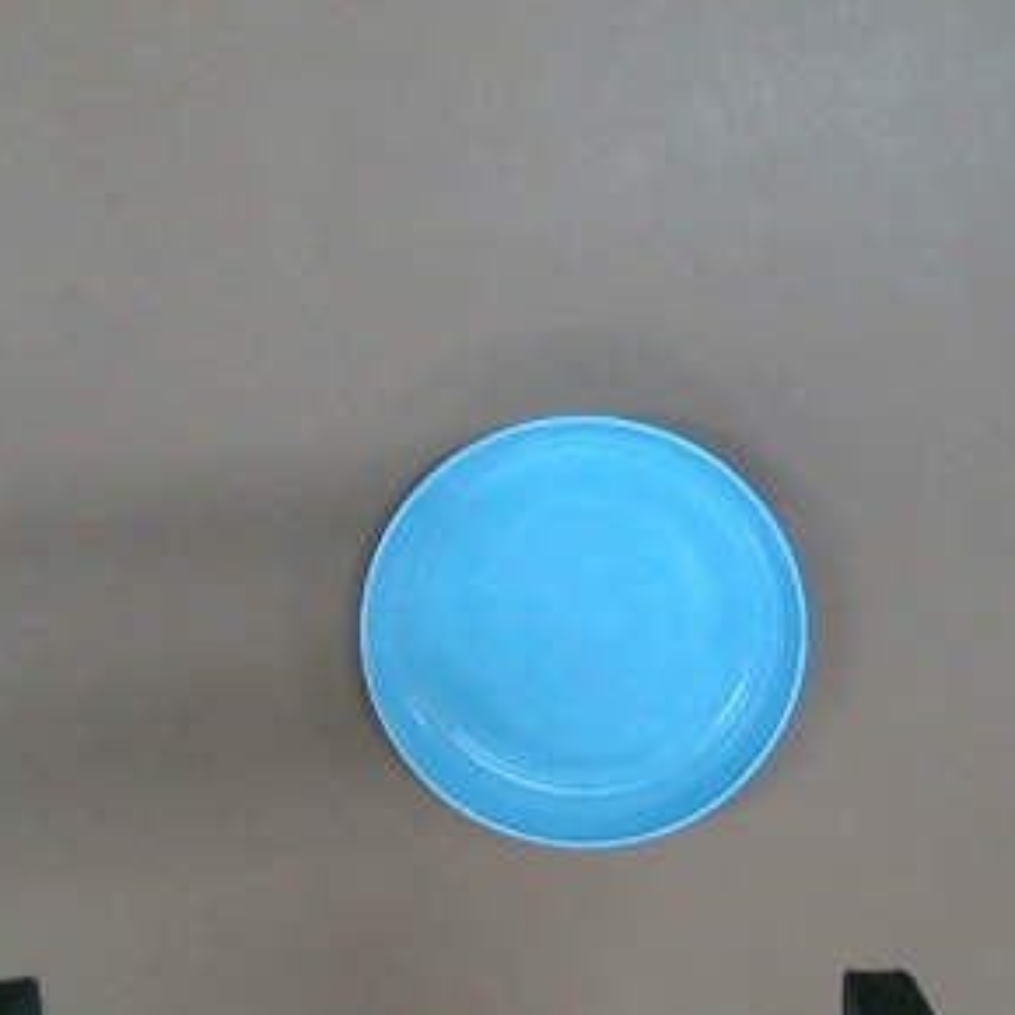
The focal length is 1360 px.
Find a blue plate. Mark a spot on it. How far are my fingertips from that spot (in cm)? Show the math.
Where the fingertips would meet: at (444, 999), depth ≈ 16.4 cm
Blue plate: at (586, 631), depth ≈ 61.9 cm
Forward = object depth - fingertip depth = 61.9 - 16.4 = 45.5 cm
Right of the fingertips ≈ 3.5 cm
Down from the fingertips ≈ -0.2 cm
Total distance = √(forward² + right² + down²) = √(45.5² + 3.5² + (-0.2)²) = 45.6 cm
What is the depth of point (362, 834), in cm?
64.9
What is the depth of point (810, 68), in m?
0.578
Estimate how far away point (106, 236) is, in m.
0.605
